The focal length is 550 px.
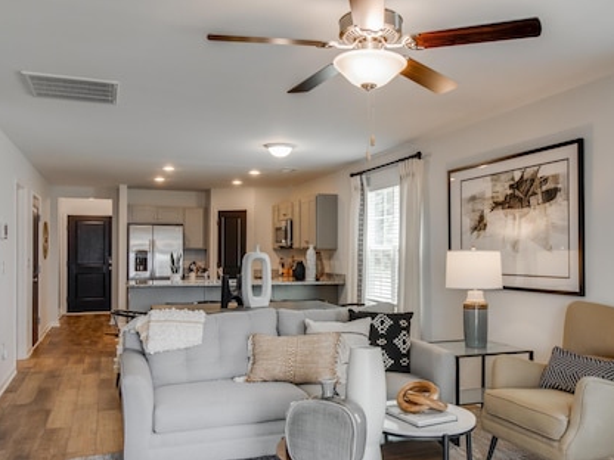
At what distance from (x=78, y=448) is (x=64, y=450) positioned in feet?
0.29

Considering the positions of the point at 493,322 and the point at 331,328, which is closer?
the point at 331,328

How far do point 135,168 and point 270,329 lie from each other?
4.43m

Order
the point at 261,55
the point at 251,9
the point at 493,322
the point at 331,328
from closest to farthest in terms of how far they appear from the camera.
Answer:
the point at 251,9
the point at 261,55
the point at 331,328
the point at 493,322

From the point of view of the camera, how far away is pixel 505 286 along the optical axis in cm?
432

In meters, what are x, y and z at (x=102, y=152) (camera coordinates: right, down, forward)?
(-2.30, -0.86, 6.28)

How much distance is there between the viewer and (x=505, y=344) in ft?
14.1

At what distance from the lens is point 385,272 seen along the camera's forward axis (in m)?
6.26

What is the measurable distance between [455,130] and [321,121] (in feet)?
4.07

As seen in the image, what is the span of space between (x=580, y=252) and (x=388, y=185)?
281 centimetres

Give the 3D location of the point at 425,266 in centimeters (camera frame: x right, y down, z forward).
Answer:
(117, 36, 539)

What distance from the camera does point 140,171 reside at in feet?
25.4

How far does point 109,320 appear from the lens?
399 inches

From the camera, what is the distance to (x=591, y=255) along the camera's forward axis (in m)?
3.63

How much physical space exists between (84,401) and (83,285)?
287 inches

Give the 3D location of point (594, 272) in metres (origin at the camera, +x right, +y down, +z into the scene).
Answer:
(1.90, 0.28, 3.60)

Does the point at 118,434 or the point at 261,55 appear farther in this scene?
the point at 118,434

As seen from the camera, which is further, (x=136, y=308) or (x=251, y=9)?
(x=136, y=308)

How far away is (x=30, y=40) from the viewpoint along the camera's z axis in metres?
3.03

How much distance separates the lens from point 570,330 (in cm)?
356

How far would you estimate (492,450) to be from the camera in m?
3.30

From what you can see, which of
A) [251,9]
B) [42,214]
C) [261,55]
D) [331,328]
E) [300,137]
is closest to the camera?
[251,9]

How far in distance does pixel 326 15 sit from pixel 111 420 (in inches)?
129
